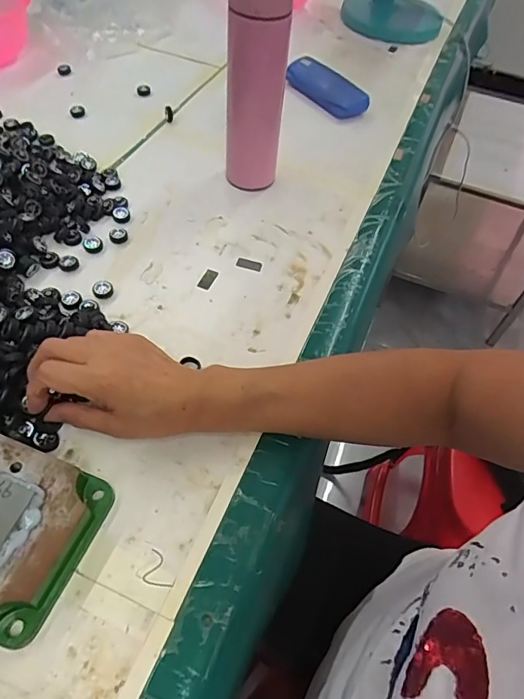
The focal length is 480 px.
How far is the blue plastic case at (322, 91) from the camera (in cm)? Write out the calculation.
Edge pixels: (291, 62), (363, 114)
True span ~ 14.0 cm
Apparent span = sqrt((363 - 291)**2 + (114 - 62)**2) = 89 px
Distance = focal length * true span / apparent span = 480 * 14.0 / 89 = 75.5 cm
